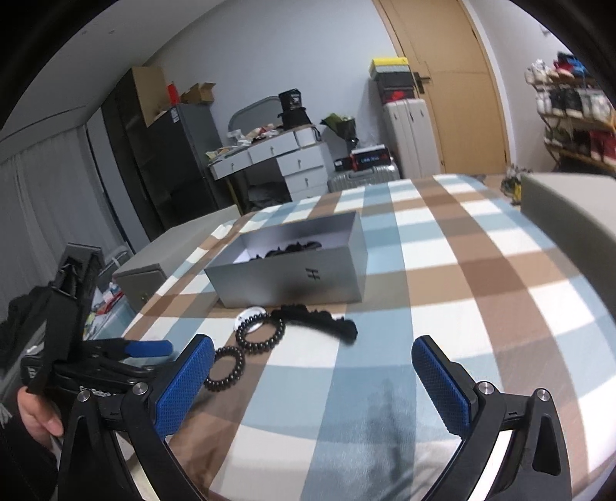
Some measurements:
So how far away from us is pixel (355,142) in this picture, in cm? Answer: 172.6
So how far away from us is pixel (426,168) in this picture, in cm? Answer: 142.0
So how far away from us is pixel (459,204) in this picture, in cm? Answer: 36.1
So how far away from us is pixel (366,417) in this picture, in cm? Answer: 13.3
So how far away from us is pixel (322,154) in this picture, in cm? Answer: 160.8
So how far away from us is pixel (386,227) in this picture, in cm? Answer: 36.5
